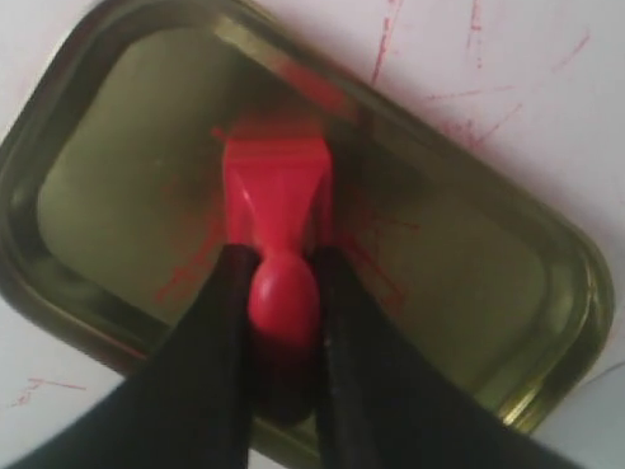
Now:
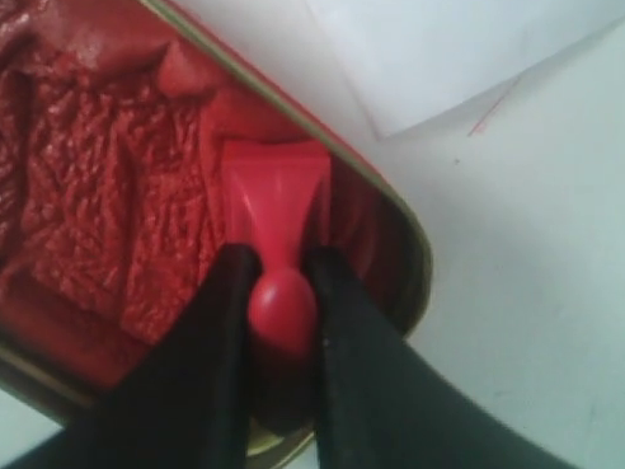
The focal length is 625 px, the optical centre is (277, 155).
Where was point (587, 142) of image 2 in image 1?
out of view
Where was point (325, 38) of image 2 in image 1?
out of view
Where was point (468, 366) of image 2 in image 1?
out of view
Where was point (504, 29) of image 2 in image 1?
out of view
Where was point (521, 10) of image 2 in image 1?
out of view
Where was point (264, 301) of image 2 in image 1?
moved
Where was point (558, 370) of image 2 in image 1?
out of view
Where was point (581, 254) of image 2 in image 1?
out of view
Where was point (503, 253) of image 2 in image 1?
out of view
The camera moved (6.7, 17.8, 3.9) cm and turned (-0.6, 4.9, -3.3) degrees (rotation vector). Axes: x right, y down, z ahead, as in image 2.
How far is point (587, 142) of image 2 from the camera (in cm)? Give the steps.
Same point in image 1: out of view, so can't triangulate
Estimated depth ≈ 14.7 cm
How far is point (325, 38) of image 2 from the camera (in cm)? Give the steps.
Same point in image 1: out of view, so can't triangulate
Estimated depth ≈ 13.7 cm
